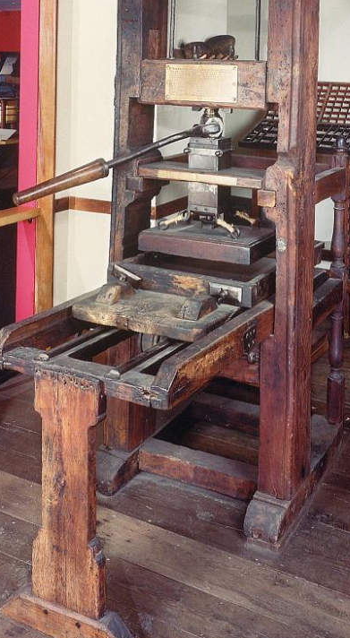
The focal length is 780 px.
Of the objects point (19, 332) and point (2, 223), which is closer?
point (19, 332)

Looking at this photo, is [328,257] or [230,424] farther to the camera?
[328,257]

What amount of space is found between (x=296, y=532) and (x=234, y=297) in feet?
2.94

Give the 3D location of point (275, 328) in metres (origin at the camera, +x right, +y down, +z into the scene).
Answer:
(0.34, 0.03, 2.65)

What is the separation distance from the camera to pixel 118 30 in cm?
278

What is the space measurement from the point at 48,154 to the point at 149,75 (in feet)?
4.45

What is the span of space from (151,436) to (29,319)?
1.07 metres

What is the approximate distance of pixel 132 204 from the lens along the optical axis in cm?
288

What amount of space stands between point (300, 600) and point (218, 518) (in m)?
0.54

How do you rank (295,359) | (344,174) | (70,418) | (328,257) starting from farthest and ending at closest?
(328,257), (344,174), (295,359), (70,418)

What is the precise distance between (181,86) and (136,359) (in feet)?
3.20

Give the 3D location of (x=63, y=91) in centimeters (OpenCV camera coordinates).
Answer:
(-57, -116, 398)

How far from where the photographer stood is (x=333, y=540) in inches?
107

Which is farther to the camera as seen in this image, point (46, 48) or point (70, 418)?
point (46, 48)

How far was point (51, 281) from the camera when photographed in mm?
4153

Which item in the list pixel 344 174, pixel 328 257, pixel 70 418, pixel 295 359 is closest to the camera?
pixel 70 418

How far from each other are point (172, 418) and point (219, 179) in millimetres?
1287

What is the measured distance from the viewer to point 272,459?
9.02 feet

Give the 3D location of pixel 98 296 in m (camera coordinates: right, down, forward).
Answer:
(-0.25, -0.07, 2.54)

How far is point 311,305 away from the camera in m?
2.77

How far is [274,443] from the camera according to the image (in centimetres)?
275

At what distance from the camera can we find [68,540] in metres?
2.14

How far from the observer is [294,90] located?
95.8 inches
